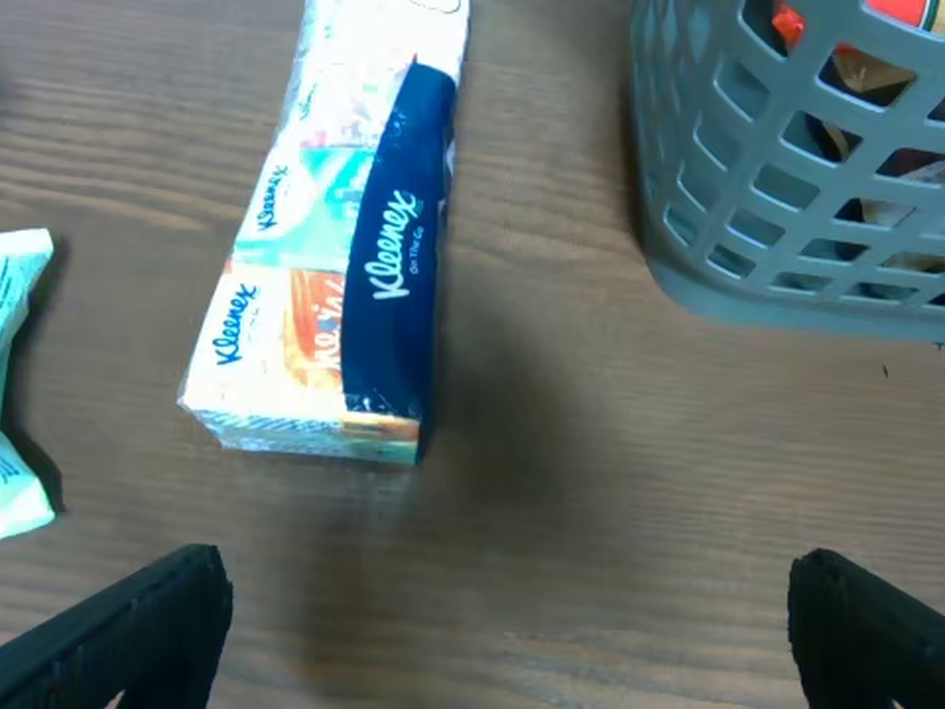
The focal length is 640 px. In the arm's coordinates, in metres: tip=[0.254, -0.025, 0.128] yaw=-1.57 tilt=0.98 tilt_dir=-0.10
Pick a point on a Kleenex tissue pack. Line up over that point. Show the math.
Kleenex tissue pack: pixel (310, 375)
Spot straight below the gripper: (442, 657)
Error right in the picture ≈ -0.049 m
Error up in the picture ≈ 0.076 m
Picture right, in the arm's axes = (cos(yaw), sin(yaw)) = (cos(-1.57), sin(-1.57)) = (0.001, -1.000)
Picture up, in the arm's axes = (-sin(yaw), cos(yaw)) = (1.000, 0.001)
Move = error right × picture right + error up × picture up = -0.049 × (0.001, -1.000) + 0.076 × (1.000, 0.001) = (0.076, 0.049) m
Target = tip + move = (0.254, -0.025) + (0.076, 0.049) = (0.330, 0.024) m
Length of the move = √(0.076² + 0.049²) = 0.090 m
Lined up before moving (within 0.02 m)? 0.090 ≥ 0.02, so no
